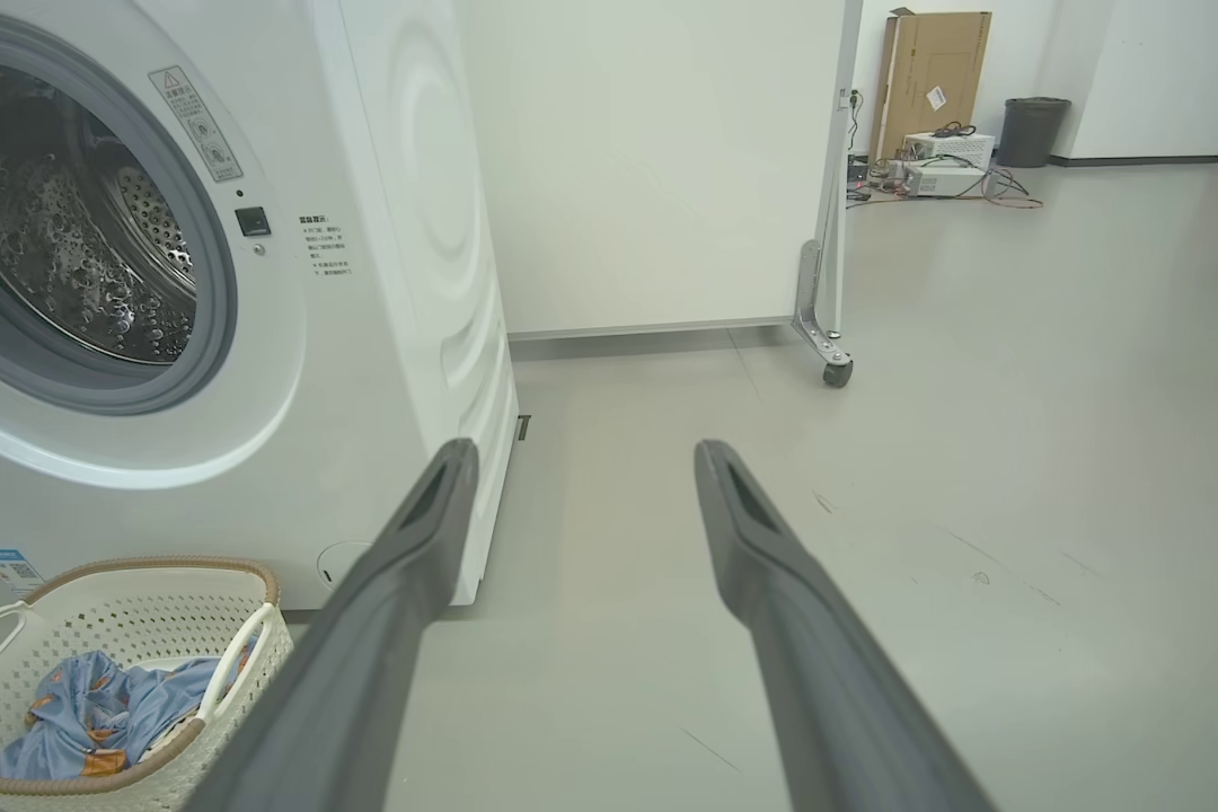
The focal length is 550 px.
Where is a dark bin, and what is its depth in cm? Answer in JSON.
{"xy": [1033, 114], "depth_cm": 227.2}
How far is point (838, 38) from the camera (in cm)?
86.1
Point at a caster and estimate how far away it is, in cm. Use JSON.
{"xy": [838, 373], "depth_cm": 101.4}
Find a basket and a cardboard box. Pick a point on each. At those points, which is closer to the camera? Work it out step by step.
Basket: pixel (171, 610), depth ≈ 61.5 cm
Cardboard box: pixel (933, 52), depth ≈ 239.9 cm
Compare the depths: 61.5 < 239.9
Closer: basket
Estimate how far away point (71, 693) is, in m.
0.529
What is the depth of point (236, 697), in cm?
46.0
